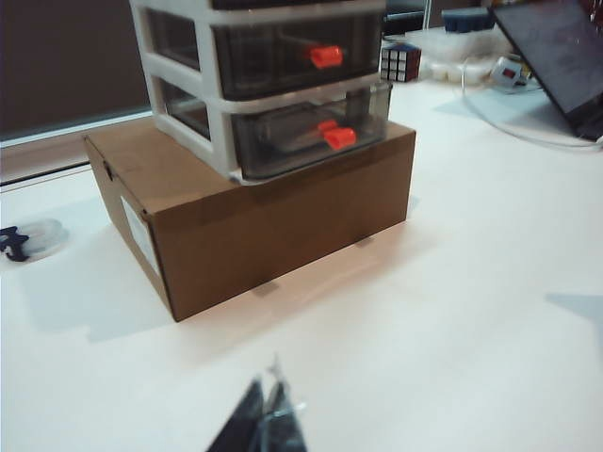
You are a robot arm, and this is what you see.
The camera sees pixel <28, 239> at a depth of 38 centimeters.
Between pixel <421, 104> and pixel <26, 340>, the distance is 66 centimeters.
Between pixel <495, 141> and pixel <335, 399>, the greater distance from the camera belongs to pixel <495, 141>.
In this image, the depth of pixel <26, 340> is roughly 30 centimeters.
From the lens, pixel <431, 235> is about 40 centimeters away.
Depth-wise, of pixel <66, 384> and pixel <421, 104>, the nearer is pixel <66, 384>.
